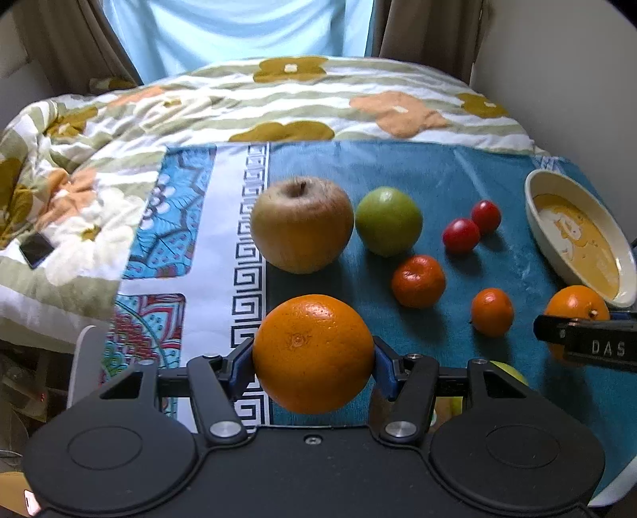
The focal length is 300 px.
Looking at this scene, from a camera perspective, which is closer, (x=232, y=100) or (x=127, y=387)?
(x=127, y=387)

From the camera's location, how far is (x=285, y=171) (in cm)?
29.9

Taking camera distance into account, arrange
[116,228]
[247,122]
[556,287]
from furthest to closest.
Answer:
[247,122] → [116,228] → [556,287]

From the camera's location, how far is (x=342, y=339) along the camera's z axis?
0.386 ft

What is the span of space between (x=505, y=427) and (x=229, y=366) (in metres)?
0.097

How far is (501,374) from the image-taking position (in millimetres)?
83

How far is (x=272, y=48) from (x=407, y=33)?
661 millimetres

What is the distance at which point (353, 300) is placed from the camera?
0.218m

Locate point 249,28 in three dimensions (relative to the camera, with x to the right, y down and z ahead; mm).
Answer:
(-307, -1192, 1031)

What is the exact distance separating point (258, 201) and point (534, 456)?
7.80 inches

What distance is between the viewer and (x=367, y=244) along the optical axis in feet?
0.727

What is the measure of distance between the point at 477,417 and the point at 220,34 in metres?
1.622

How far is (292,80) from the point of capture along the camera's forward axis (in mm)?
856

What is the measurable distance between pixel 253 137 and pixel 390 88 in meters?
0.527

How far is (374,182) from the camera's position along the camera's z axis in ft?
0.954

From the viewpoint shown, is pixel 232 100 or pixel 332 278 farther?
pixel 232 100

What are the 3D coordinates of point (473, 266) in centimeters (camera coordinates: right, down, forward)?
(14.2, -0.9, 23.6)

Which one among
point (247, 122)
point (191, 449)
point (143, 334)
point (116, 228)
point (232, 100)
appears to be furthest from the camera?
point (232, 100)

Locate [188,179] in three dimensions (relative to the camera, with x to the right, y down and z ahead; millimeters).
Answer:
(-136, -106, 292)

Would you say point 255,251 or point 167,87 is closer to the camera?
point 255,251

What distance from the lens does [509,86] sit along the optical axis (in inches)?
34.55

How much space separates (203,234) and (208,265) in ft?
0.116

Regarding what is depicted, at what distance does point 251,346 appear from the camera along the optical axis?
5.22 inches
